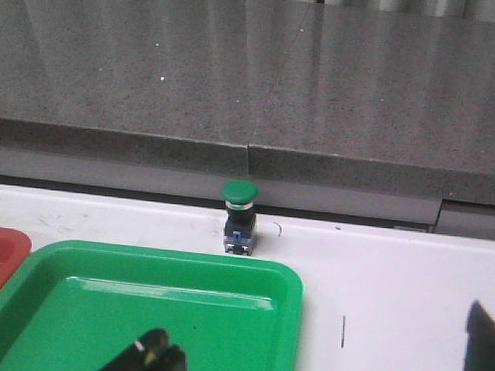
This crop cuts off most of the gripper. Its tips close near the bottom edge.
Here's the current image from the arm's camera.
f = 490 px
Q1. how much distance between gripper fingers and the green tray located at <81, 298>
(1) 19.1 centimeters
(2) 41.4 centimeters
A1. (2) 41.4 centimeters

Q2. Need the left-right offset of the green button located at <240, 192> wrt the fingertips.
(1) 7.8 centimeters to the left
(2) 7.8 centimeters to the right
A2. (1) 7.8 centimeters to the left

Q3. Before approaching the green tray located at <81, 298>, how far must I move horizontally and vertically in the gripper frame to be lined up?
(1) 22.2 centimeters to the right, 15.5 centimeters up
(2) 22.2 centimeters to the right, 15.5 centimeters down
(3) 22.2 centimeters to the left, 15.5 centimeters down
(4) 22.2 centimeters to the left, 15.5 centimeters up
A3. (3) 22.2 centimeters to the left, 15.5 centimeters down

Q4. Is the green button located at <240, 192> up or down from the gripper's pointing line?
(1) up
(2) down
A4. (2) down

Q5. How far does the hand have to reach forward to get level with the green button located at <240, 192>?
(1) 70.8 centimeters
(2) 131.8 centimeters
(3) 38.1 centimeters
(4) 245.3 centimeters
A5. (3) 38.1 centimeters

